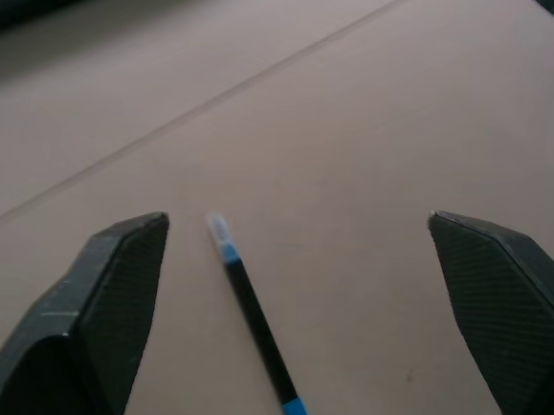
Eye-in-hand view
Question: how far away is point (215, 192) from the camera in this shot
(A) 9 inches
(B) 5 inches
(C) 3 inches
Answer: A

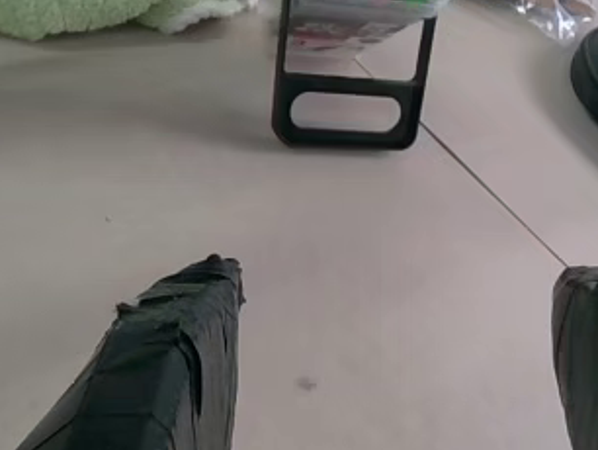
Question: how far away is point (364, 284) from the camera in this shot
(A) 6 inches
(B) 13 inches
Answer: B

